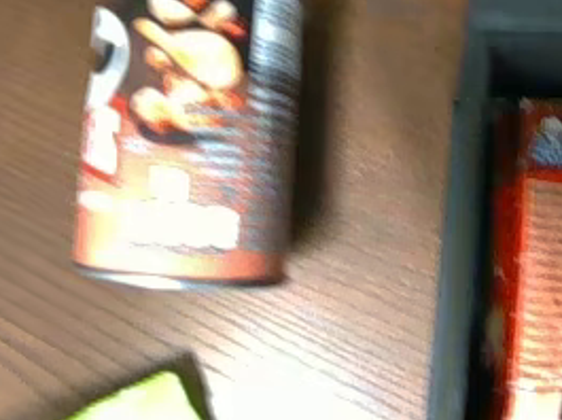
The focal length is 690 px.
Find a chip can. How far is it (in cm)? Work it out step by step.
Location: (196, 28)
Opposite edges: (86, 99), (295, 114)
Size in pixels = √((295 − 86)² + (114 − 99)²) = 210 px
Real size ≈ 6.2 cm
Depth = focal length × real size / size in pixels = 690 × 6.2 / 210 = 20.4 cm
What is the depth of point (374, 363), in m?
0.237
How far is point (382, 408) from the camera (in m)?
0.235
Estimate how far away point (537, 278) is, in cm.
17.6
